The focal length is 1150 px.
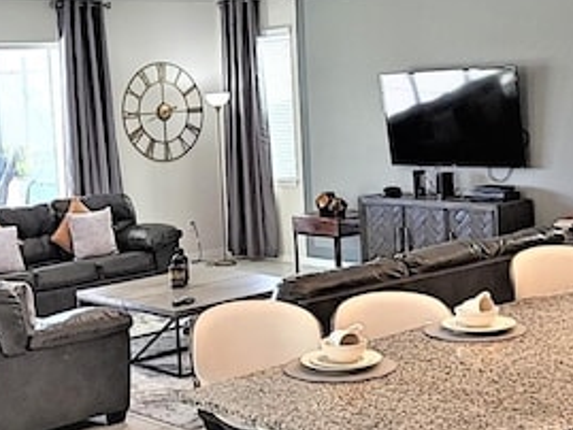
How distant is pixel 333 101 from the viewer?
10231 millimetres

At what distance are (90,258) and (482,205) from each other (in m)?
2.97

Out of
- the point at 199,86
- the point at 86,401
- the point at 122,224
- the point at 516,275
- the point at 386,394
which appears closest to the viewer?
the point at 386,394

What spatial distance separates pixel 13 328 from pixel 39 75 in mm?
5402

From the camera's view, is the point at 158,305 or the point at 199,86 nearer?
the point at 158,305

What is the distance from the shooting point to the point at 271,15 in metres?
10.8

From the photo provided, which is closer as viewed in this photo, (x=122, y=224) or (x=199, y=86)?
(x=122, y=224)

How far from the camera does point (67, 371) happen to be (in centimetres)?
567

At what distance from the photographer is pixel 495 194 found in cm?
870

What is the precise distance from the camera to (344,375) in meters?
3.20

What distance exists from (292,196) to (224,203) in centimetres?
74

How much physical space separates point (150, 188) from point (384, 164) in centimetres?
242

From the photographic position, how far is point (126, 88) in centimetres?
1074

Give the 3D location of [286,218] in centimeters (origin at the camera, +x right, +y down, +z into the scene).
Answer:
(0, 3, 1103)

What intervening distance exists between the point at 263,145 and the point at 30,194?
223 centimetres

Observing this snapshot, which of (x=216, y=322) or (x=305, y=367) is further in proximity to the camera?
(x=216, y=322)

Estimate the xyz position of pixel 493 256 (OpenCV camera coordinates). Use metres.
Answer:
(1.10, 0.22, 6.25)

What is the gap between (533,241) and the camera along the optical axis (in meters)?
6.53

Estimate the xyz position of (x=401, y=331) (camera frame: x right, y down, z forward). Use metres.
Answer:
(0.40, 0.41, 4.10)

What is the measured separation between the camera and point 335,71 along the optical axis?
10135 mm

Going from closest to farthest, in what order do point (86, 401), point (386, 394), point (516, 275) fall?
point (386, 394)
point (516, 275)
point (86, 401)

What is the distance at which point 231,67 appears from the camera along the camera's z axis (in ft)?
36.2

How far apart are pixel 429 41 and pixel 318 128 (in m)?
1.58
